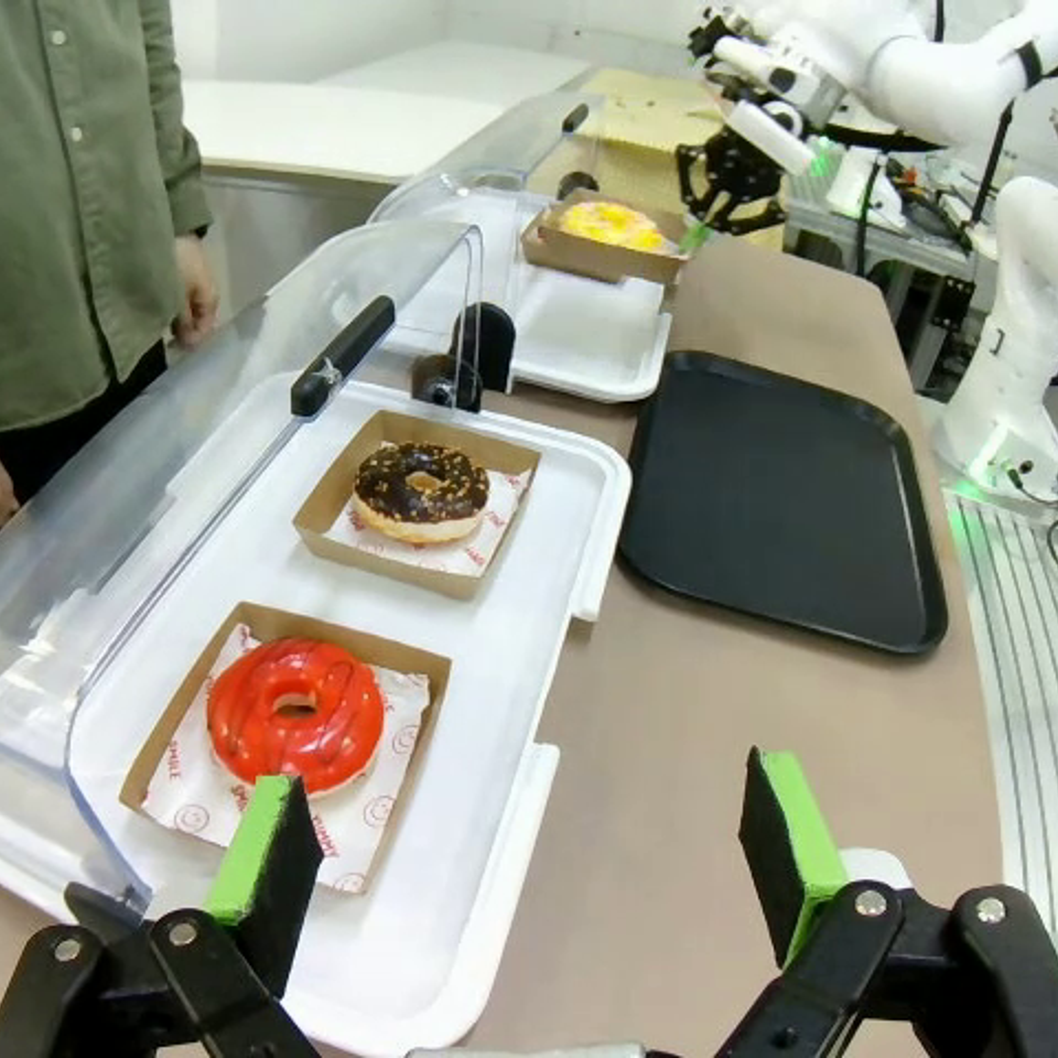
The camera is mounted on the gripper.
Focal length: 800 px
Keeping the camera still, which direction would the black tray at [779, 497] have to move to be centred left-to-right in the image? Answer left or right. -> Left
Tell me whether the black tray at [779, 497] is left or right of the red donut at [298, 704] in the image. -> Right
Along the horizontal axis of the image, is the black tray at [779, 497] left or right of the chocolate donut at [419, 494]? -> Right
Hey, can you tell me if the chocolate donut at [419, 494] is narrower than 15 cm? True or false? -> True
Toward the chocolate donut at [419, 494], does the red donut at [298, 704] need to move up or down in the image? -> Up
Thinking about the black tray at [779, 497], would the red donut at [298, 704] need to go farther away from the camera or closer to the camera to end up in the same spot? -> Farther
